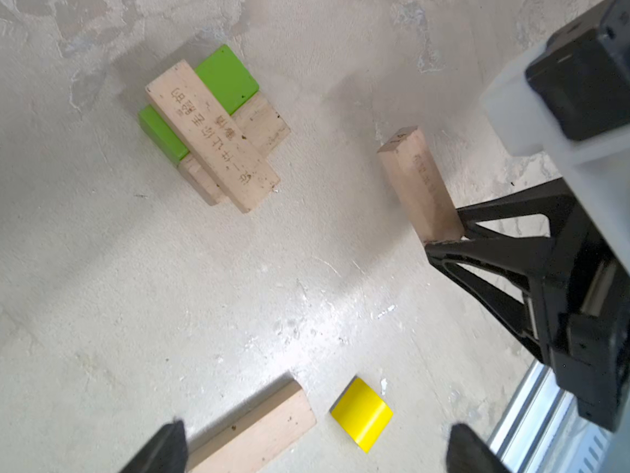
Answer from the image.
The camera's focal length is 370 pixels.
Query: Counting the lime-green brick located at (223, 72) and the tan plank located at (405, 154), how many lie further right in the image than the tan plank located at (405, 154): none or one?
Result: none
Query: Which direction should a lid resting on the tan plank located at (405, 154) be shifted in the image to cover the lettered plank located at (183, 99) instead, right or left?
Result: left
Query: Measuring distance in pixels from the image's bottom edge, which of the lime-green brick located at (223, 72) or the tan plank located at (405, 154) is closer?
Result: the tan plank
